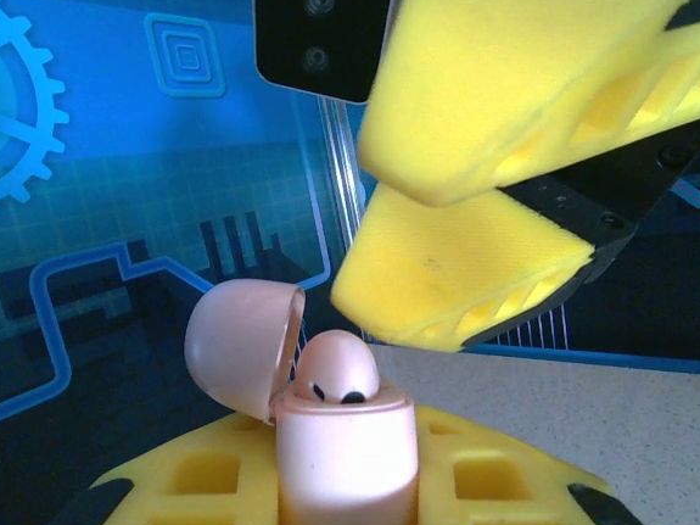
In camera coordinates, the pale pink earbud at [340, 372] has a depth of 3in.
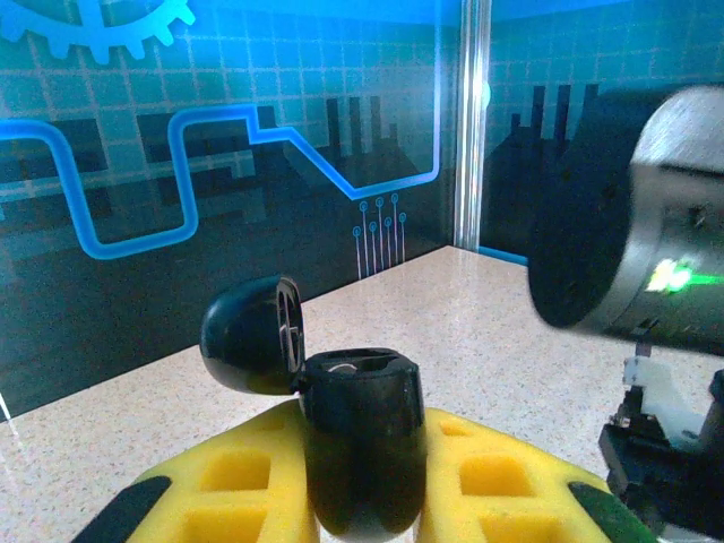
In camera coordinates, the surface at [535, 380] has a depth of 19in.
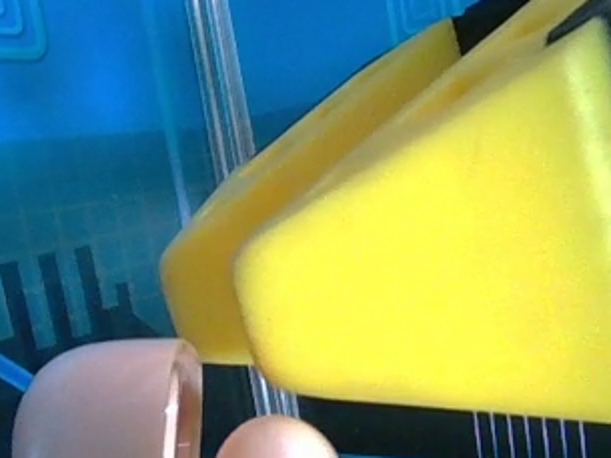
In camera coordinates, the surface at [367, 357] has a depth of 3in.
